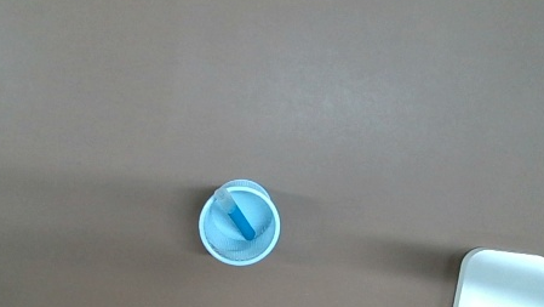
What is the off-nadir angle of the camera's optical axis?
4 degrees

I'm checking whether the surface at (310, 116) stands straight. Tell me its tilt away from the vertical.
90 degrees

